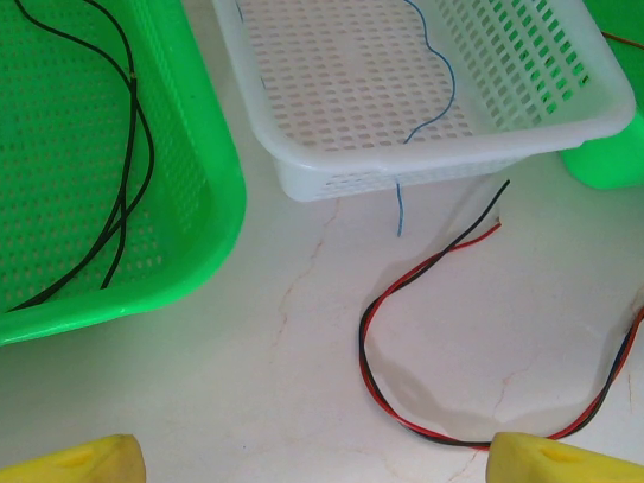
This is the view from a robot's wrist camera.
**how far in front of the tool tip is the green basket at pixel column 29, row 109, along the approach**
Roughly 28.2cm ahead of the tips.

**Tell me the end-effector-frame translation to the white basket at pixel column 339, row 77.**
Move the gripper 2.3cm right, 5.9cm up and 36.6cm forward.

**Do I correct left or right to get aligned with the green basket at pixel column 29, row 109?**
Left, as far as I can tell.

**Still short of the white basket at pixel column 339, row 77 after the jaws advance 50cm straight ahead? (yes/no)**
no

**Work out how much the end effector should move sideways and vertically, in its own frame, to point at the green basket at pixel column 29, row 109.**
The alignment correction needed for the green basket at pixel column 29, row 109 in the end effector's frame is 20.4cm left and 4.1cm up.

